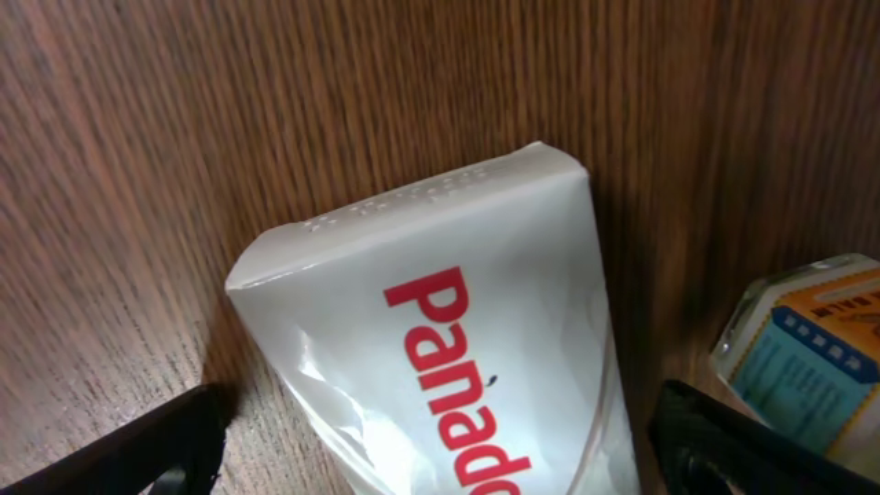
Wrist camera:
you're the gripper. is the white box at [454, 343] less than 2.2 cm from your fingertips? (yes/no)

No.

